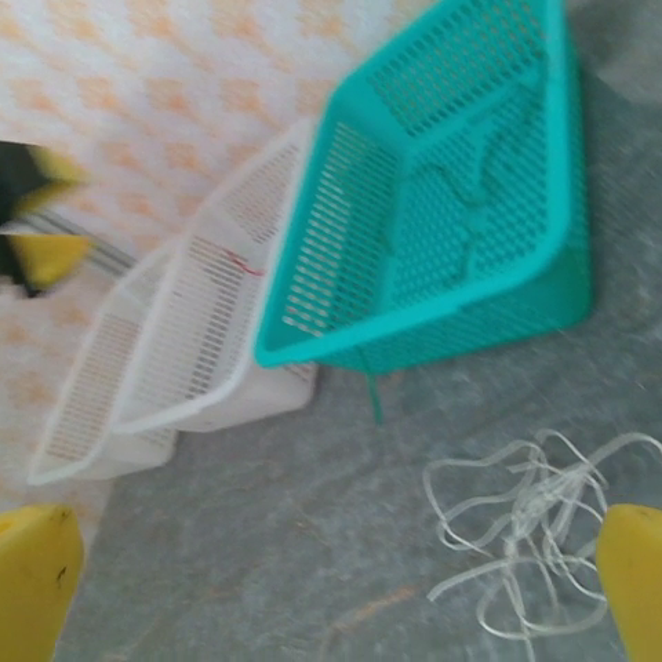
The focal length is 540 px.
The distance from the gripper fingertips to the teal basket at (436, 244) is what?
The teal basket is located 42.1cm from the end effector's fingertips.

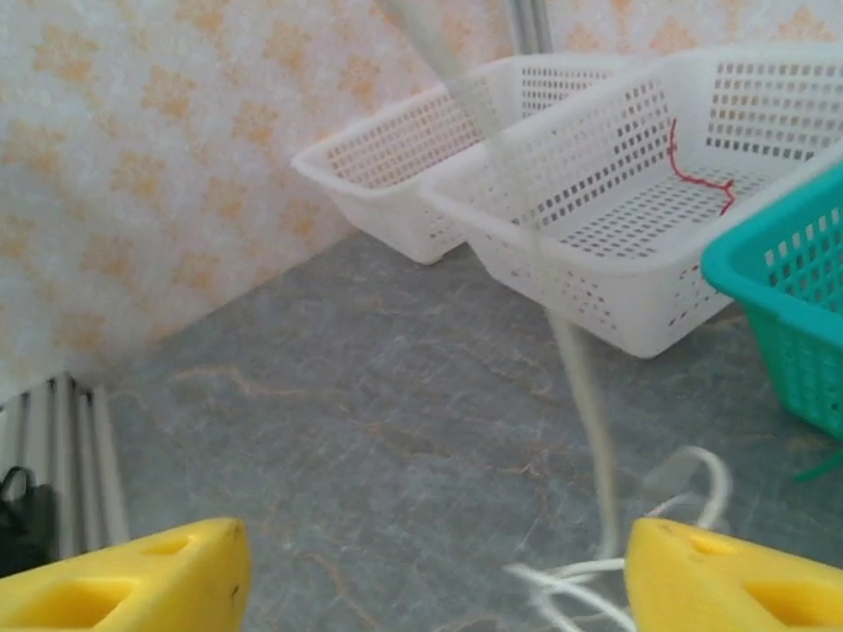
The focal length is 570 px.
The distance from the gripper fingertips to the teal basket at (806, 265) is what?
The teal basket is located 31.3cm from the end effector's fingertips.

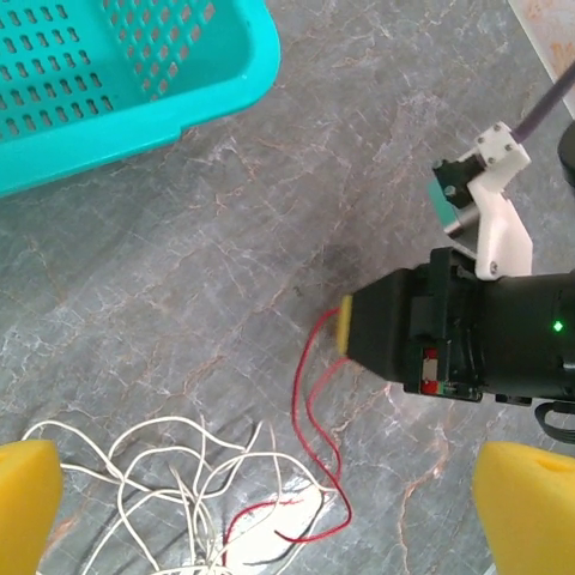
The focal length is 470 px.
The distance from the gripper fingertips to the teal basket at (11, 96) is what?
The teal basket is located 25.2cm from the end effector's fingertips.

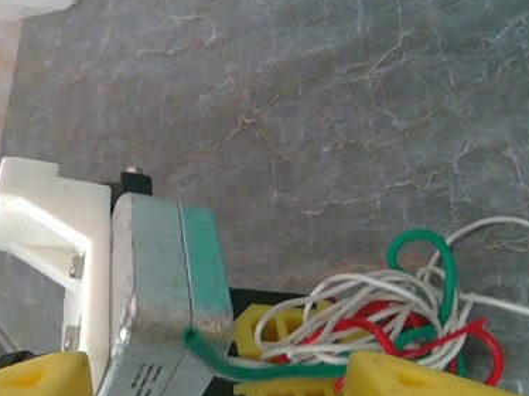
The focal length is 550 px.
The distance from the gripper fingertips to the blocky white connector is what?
The blocky white connector is located 6.0cm from the end effector's fingertips.

